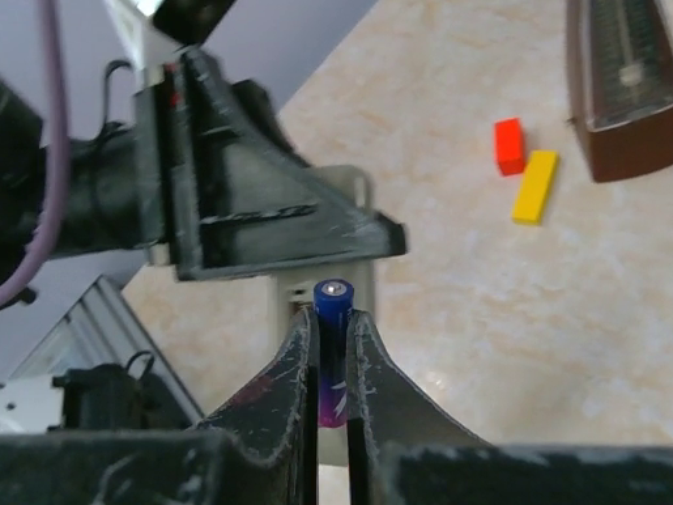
The range from the camera to the surface at (200,122) is 245mm.
The real-world distance between the surface at (285,425) and the surface at (421,427) is approximately 19mm.
The real-world distance between the surface at (200,122) and the surface at (497,390) is approximately 337mm.
The surface at (285,425) appears at a camera distance of 77mm.
The z-distance from the camera to the surface at (497,390) is 464mm.
